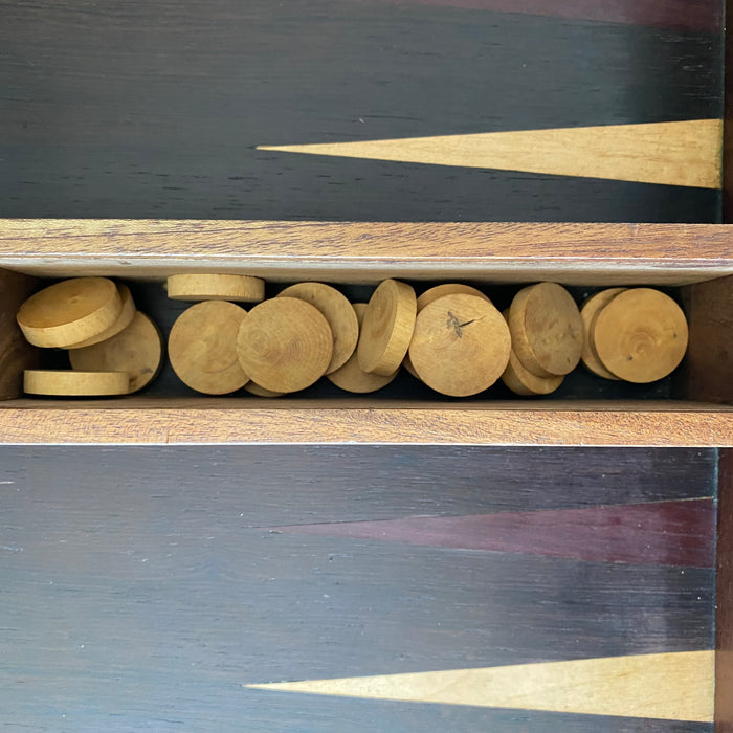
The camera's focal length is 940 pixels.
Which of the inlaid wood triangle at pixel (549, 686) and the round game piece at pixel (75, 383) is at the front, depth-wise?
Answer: The round game piece.
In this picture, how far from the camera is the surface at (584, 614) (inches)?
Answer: 12.3 inches.
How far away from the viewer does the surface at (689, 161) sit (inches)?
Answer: 12.1 inches.
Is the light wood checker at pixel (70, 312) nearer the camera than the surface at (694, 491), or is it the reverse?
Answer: The light wood checker at pixel (70, 312).
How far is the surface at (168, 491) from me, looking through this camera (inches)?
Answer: 12.1 inches.
